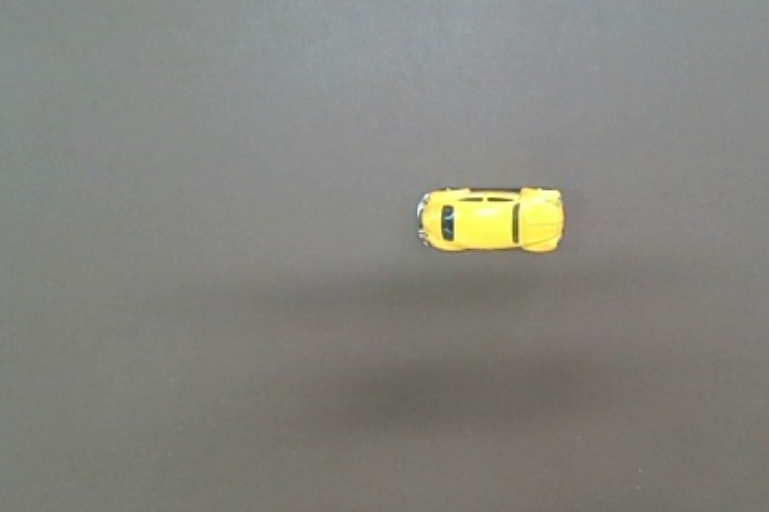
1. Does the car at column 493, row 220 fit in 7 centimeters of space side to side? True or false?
True.
